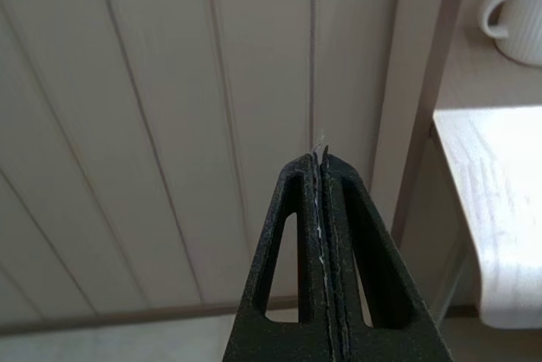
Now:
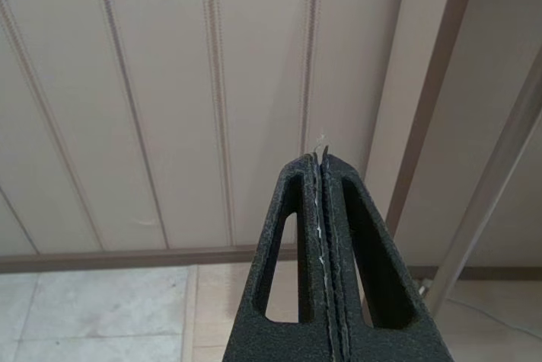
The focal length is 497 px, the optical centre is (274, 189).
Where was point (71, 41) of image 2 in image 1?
[127, 171]
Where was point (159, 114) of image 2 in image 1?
[194, 213]
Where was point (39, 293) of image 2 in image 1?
[100, 347]
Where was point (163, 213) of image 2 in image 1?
[198, 278]
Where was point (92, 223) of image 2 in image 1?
[140, 288]
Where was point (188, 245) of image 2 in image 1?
[219, 299]
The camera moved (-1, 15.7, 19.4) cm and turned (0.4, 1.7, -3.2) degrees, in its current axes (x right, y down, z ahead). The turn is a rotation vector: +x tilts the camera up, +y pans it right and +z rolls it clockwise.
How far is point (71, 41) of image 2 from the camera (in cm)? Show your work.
In image 1: (127, 171)
Lens distortion: small
With the camera's turn undone = (127, 171) rotated by (-0.4, -1.7, 3.2) degrees = (112, 166)
Parallax in y = 166 - 41 = 125 px
Pixels from centre = 166 - 189 = -23 px
Depth = (focal length × move down - pixels from centre × move ahead) / parallax = (497 × 15.7 - (-23) × 19.4) / 125 = (7802.9 - (-446.2)) / 125 = 8249.1 / 125 = 66.0 cm
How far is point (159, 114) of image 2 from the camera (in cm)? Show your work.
In image 1: (194, 213)
Lens distortion: small
With the camera's turn undone = (194, 213) rotated by (-0.4, -1.7, 3.2) degrees = (177, 212)
Parallax in y = 212 - 114 = 98 px
Pixels from centre = 212 - 189 = 23 px
Depth = (focal length × move down - pixels from centre × move ahead) / parallax = (497 × 15.7 - 23 × 19.4) / 98 = (7802.9 - 446.2) / 98 = 7356.7 / 98 = 75.1 cm
